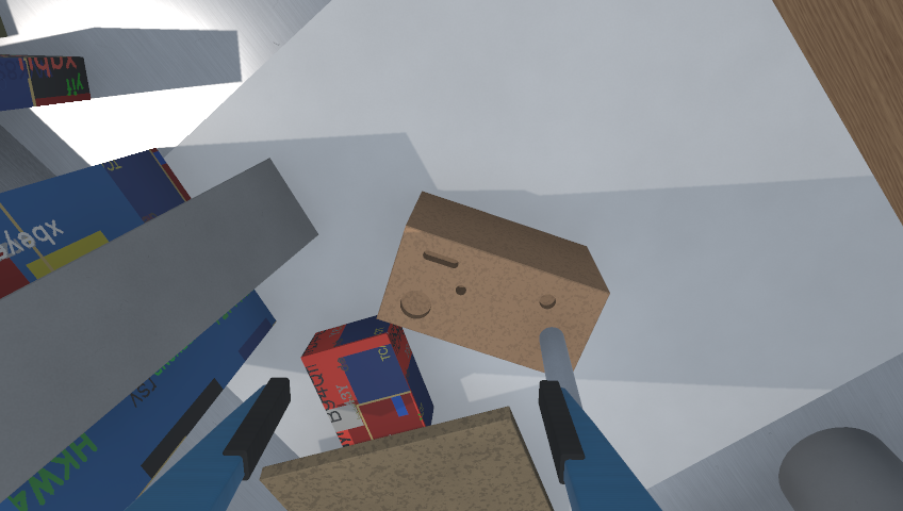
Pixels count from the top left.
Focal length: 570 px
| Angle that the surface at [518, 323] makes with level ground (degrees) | 0 |
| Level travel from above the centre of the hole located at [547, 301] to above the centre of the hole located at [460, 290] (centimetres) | 3.9 |
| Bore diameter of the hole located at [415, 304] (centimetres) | 1.4 |
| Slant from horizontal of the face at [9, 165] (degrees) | 90 |
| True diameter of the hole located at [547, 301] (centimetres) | 0.7 |
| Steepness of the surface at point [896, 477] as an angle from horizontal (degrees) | 90 |
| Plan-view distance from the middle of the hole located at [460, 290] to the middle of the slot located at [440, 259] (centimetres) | 1.7 |
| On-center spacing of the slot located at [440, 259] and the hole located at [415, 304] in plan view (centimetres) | 2.5 |
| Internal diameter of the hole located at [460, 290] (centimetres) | 0.5 |
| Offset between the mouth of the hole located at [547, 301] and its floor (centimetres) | 0.4 |
